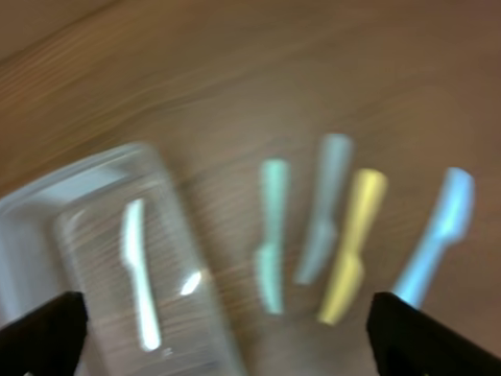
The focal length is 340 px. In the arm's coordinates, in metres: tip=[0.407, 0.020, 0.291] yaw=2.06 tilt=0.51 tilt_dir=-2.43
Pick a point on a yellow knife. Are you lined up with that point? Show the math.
Yellow knife: at (368, 187)
Going straight down, the gripper lands at: (255, 233)
Error right in the picture ≈ 0.126 m
Error up in the picture ≈ 0.052 m
Picture right, in the arm's axes = (cos(yaw), sin(yaw)) = (cos(2.06), sin(2.06)) = (-0.470, 0.883)
Picture up, in the arm's axes = (-sin(yaw), cos(yaw)) = (-0.883, -0.470)
Move = error right * picture right + error up * picture up = 0.126 * (-0.470, 0.883) + 0.052 * (-0.883, -0.470) = (-0.105, 0.087) m
Goal = tip + move = (0.407, 0.020) + (-0.105, 0.087) = (0.302, 0.107) m
Length of the move = sqrt((-0.105)^2 + 0.087^2) = 0.136 m
Lined up (within 0.02 m)? 0.136 >= 0.02, so no
